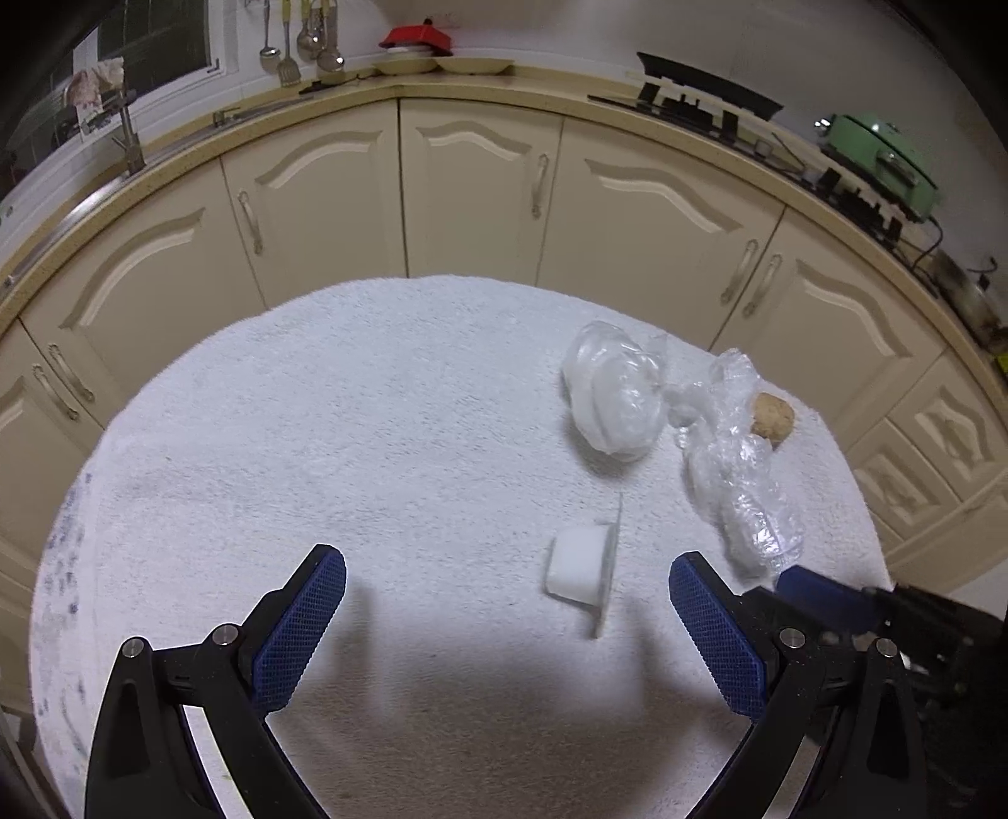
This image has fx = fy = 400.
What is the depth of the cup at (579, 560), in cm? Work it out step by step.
Actual size ≈ 2.6 cm
Endpoints: (548, 555), (614, 567)
Size in pixels = sqrt((614 - 548)^2 + (567 - 555)^2) = 67 px
Distance = focal length * actual size / size in pixels = 400 * 2.6 / 67 = 15.5 cm
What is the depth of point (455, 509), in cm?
17.0
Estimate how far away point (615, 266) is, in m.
0.679
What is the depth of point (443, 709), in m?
0.124
